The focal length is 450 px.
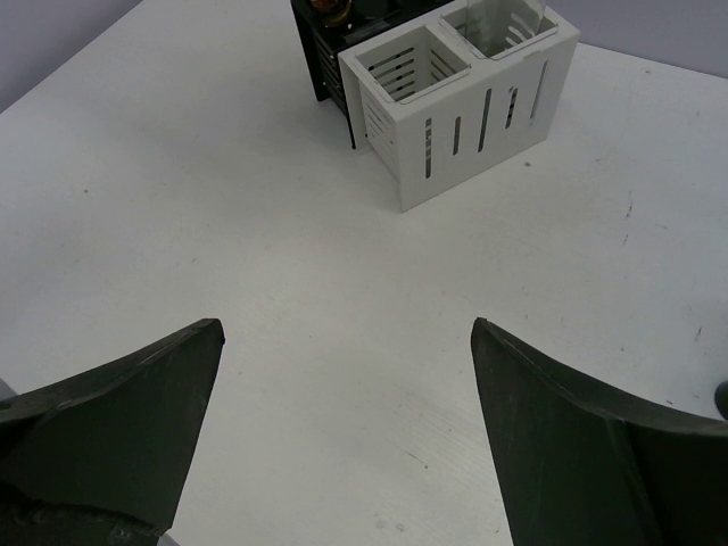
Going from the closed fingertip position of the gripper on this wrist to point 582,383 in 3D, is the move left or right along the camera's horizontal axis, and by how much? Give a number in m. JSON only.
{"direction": "right", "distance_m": 0.052}

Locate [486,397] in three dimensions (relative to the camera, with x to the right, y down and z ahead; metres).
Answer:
(0.037, 0.036, 0.134)

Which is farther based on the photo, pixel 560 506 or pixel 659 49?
pixel 659 49

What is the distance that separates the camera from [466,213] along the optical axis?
1.524 ft

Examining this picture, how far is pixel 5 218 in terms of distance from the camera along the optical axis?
21.59 inches

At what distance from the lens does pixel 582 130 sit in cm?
49.7

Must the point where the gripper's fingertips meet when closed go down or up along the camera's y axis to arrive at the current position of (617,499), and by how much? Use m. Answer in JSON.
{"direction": "down", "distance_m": 0.017}

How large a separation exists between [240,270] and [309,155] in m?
0.17

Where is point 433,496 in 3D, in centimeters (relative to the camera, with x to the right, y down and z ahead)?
(5.4, 16.8, 34.3)

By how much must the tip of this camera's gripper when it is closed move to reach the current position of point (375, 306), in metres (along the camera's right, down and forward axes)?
(0.017, 0.009, 0.277)

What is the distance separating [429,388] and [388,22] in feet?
1.13

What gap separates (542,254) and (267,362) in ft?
0.92

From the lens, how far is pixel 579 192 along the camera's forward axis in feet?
1.50

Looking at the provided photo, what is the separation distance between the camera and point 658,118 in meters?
0.49

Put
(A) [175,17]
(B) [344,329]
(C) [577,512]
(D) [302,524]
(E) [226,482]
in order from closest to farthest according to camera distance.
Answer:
(C) [577,512]
(D) [302,524]
(E) [226,482]
(B) [344,329]
(A) [175,17]

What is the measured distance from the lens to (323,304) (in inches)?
17.12

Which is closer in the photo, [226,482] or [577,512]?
[577,512]

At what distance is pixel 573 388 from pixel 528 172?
0.44 m

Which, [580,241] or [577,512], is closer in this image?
[577,512]

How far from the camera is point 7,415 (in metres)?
0.07

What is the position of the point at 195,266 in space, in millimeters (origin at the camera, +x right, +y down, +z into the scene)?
(-181, -14, 476)

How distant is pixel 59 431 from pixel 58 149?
2.209ft

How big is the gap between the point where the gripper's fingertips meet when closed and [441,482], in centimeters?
25.2

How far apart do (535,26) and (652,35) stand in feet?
0.71

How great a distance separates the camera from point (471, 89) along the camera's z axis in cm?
37.9

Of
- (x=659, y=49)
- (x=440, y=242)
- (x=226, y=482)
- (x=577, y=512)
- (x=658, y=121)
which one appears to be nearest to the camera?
(x=577, y=512)

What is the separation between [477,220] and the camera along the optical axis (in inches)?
18.06
